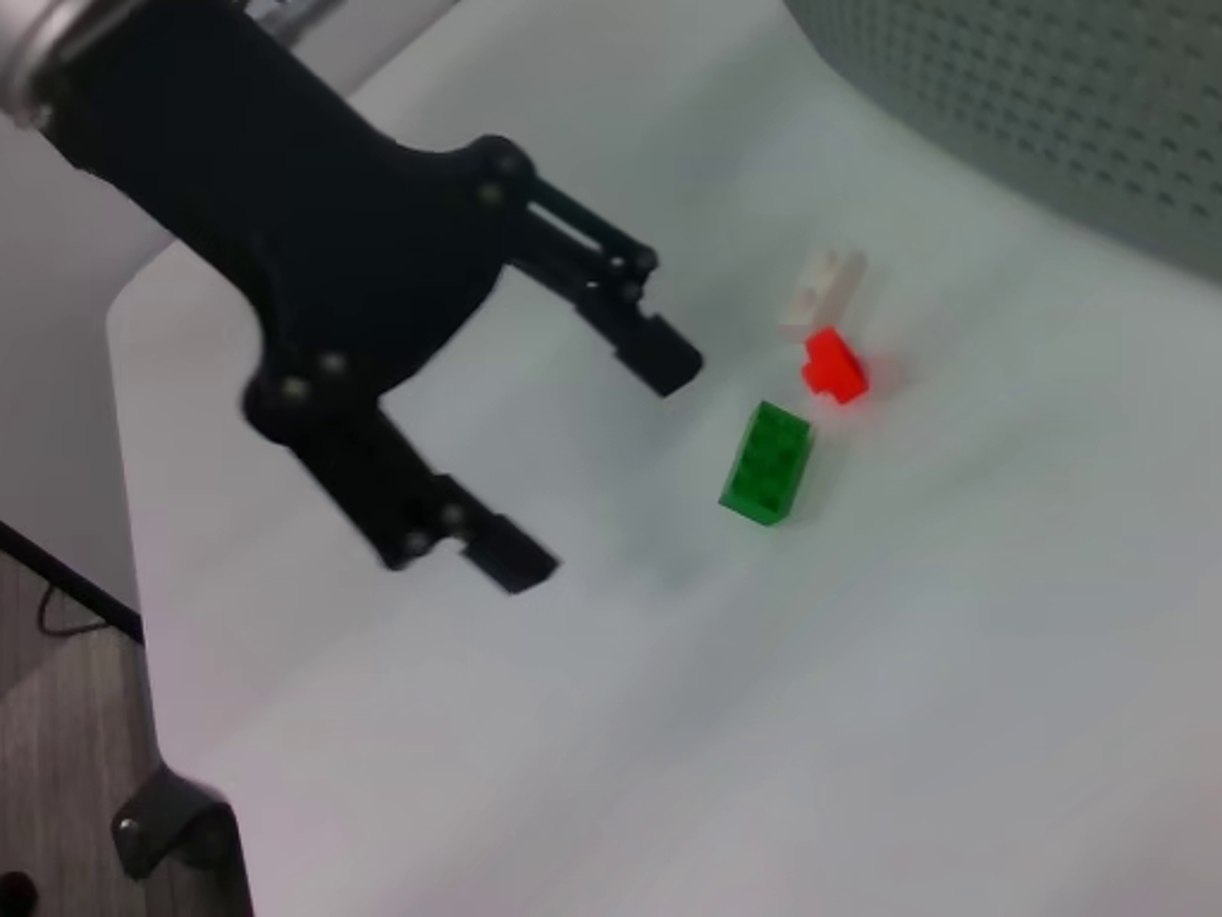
Input: Give your best guess for how wide one of the blocks is. Answer in inches. Format: JSON
Output: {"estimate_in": 0.7}
Input: What's the depth to the blocks in inches? Format: JSON
Output: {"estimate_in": 15.6}
